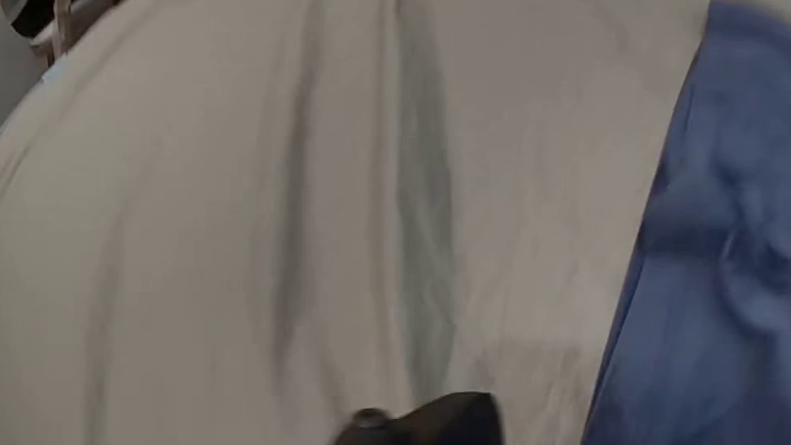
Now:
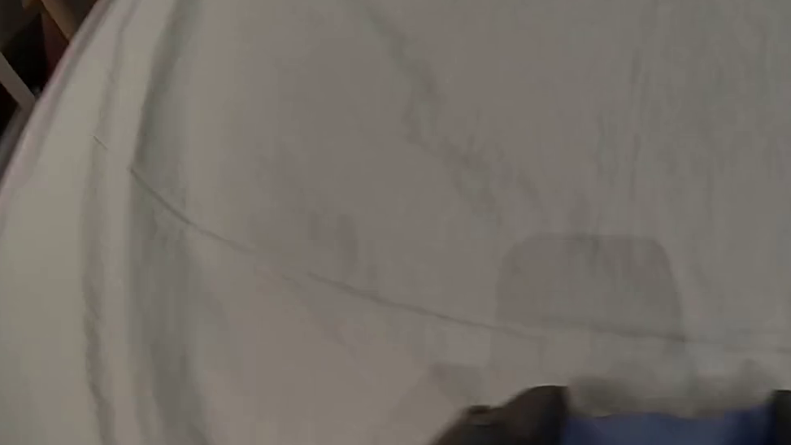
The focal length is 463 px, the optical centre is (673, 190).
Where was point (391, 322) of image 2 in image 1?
[618, 79]
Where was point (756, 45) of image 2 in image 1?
out of view
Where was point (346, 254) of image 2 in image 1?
[589, 47]
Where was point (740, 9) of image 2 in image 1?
out of view
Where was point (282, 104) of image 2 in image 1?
out of view
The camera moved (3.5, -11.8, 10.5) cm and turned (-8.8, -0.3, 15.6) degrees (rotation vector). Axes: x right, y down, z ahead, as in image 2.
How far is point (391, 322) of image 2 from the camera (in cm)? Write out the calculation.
Match in image 1: (618, 79)
Lens distortion: too large to triangulate
Estimated depth ≈ 11.3 cm
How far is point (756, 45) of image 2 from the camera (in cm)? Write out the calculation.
Match in image 1: out of view, so can't triangulate
Estimated depth ≈ 16.6 cm
